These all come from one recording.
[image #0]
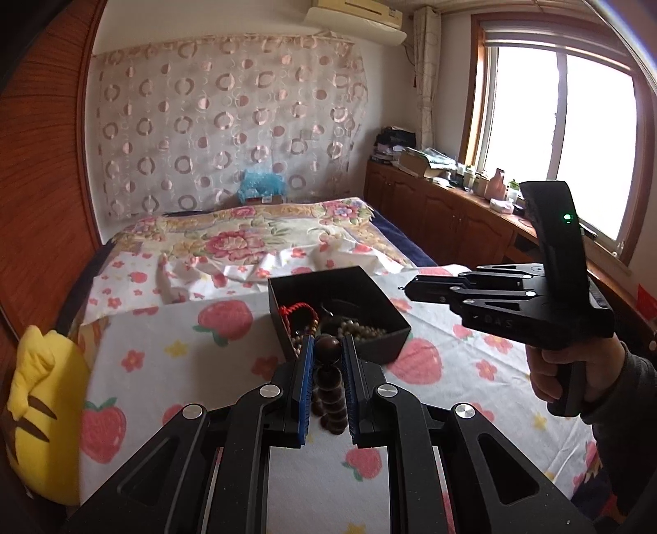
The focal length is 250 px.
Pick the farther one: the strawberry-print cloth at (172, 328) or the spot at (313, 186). spot at (313, 186)
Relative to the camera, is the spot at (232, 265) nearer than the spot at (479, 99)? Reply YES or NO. YES
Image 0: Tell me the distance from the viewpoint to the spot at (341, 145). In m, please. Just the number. 1.97
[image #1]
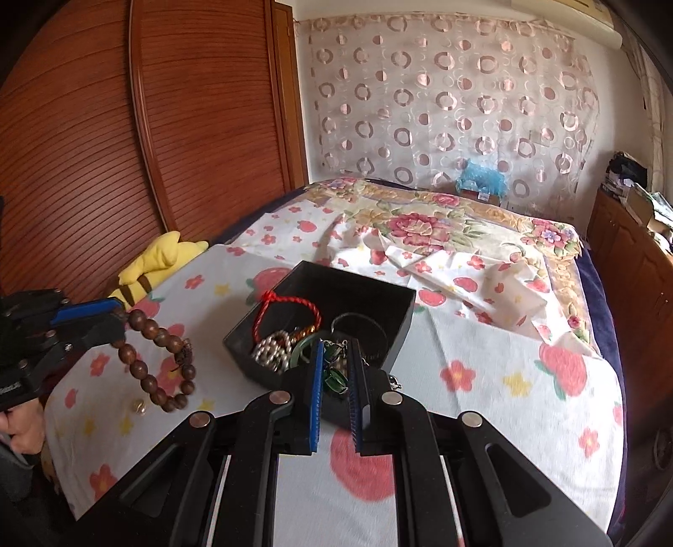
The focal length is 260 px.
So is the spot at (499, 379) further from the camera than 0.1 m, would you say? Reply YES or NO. YES
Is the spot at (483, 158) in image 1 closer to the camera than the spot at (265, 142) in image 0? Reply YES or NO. YES
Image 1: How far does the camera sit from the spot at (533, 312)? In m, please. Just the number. 0.48
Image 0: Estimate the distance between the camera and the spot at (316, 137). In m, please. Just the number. 1.87
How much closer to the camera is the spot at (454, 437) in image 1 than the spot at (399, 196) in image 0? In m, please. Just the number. 1.84
